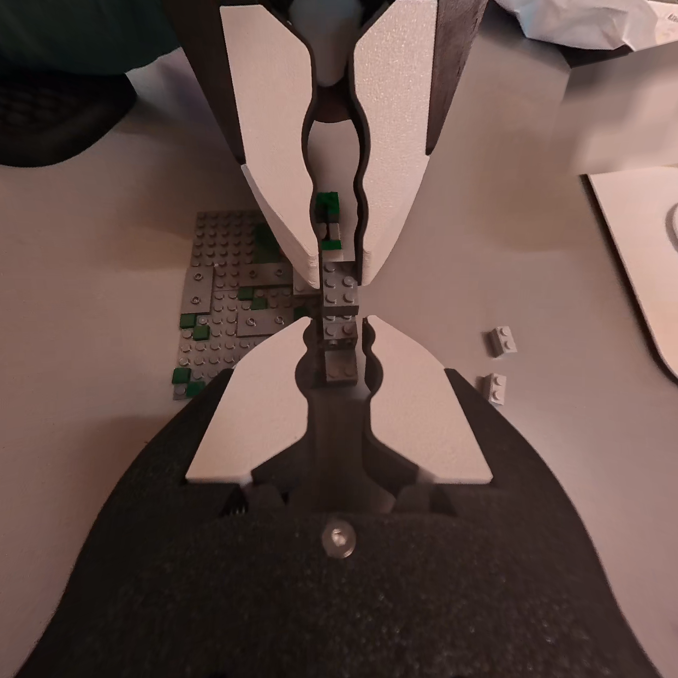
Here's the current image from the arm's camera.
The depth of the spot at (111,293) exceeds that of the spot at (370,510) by 3.8 centimetres.
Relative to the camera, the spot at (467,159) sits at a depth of 23.1 centimetres.
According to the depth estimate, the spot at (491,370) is 16.4 centimetres from the camera.
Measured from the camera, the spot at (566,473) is 14.5 centimetres away.
